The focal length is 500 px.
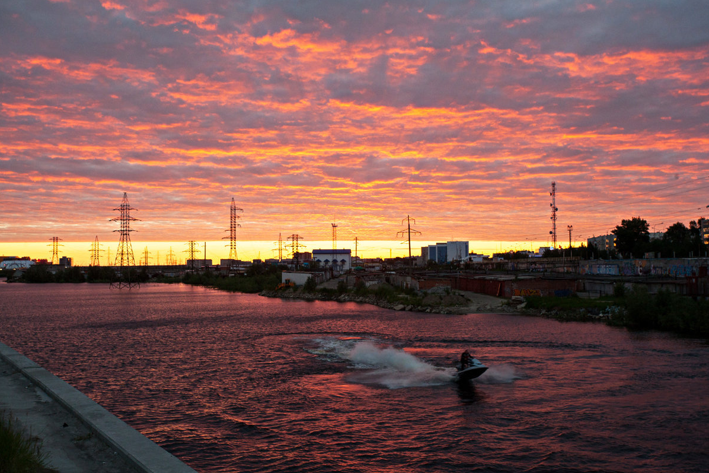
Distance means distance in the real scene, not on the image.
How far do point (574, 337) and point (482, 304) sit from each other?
104ft

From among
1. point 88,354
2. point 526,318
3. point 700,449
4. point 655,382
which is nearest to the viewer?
point 700,449

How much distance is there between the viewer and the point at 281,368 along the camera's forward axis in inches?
1419

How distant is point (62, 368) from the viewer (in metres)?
36.9

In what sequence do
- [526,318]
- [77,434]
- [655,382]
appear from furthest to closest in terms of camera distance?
[526,318]
[655,382]
[77,434]

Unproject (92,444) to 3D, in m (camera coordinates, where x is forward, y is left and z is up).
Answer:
(13.59, 7.08, -5.62)

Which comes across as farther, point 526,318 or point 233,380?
point 526,318

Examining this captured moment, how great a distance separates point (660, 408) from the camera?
24773 millimetres

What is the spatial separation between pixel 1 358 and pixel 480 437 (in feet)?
75.3

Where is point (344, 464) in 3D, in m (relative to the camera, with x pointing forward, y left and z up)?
(18.94, 0.39, -8.57)

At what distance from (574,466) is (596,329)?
38.7m

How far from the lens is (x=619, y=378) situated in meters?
30.8

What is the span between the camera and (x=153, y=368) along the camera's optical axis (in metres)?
36.5

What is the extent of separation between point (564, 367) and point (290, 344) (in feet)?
79.7

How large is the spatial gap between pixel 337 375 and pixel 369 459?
48.1ft

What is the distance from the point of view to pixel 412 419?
24039 millimetres

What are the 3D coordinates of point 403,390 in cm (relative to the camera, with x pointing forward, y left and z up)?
(2968, -291, -910)

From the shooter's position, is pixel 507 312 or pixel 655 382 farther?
pixel 507 312

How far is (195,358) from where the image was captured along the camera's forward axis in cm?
4082

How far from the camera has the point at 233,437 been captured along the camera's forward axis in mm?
21561

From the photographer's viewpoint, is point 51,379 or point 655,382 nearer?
point 51,379

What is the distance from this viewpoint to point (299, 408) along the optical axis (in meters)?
25.9

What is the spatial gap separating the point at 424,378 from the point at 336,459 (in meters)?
14.2
